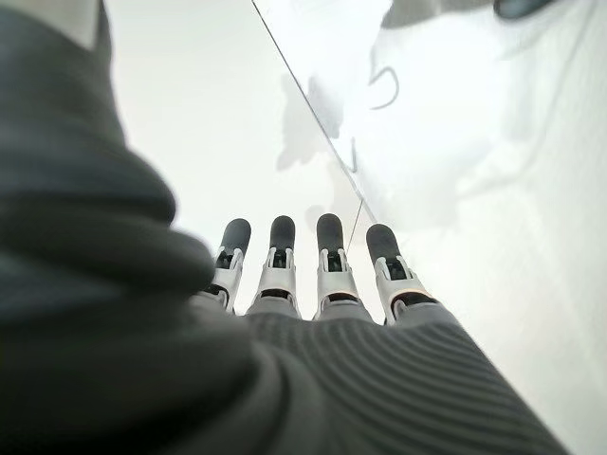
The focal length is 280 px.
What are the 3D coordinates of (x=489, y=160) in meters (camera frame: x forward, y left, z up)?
(0.443, -0.333, 0.110)

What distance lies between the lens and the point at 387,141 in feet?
1.57

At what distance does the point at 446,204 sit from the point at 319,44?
34.2cm

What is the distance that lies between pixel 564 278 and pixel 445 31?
44.8 centimetres

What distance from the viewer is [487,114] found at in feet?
1.38

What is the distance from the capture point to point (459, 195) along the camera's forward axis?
47.5cm

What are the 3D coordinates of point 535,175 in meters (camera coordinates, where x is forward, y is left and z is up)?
(0.430, -0.396, 0.084)

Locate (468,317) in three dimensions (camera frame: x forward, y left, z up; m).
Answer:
(0.551, -0.370, -0.171)

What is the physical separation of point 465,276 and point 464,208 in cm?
13.4

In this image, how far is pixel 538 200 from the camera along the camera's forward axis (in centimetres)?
44.1

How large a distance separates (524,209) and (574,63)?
21.2 cm

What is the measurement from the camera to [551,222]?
446 mm

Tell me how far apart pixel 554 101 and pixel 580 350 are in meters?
0.45

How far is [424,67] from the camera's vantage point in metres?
0.42

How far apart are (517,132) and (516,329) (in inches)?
14.39

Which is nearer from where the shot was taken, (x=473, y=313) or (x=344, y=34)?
(x=344, y=34)

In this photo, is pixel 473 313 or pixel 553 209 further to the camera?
pixel 473 313

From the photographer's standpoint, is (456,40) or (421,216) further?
(421,216)

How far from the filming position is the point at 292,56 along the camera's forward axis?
47.1cm

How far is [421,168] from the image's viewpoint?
1.567 feet

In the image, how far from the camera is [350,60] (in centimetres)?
44.8
